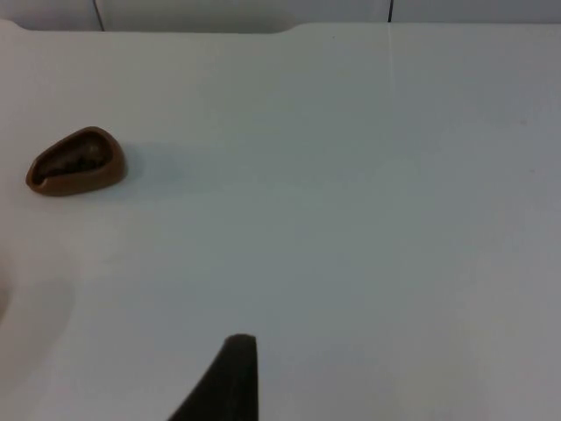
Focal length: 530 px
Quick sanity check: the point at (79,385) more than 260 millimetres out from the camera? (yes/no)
Yes
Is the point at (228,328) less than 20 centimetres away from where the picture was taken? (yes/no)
No
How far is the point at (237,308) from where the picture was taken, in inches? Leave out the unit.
17
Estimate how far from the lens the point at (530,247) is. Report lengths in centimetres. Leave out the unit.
47
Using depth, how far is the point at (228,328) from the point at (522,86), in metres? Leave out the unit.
0.45
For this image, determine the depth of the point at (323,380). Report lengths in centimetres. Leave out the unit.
40
